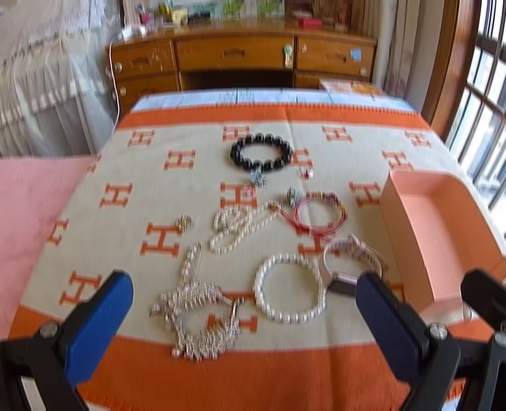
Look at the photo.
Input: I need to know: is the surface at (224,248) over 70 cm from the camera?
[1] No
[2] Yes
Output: [1] No
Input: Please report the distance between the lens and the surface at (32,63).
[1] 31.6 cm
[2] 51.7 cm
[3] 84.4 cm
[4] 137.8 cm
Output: [3] 84.4 cm
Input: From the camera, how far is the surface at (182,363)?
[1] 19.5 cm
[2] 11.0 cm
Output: [1] 19.5 cm
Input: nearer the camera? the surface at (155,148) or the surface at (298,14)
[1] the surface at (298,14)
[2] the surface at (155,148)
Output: [2] the surface at (155,148)
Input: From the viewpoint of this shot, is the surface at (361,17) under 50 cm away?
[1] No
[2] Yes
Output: [1] No
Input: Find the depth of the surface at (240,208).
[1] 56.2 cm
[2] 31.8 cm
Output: [2] 31.8 cm
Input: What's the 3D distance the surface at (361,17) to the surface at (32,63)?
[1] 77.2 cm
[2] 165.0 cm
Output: [2] 165.0 cm
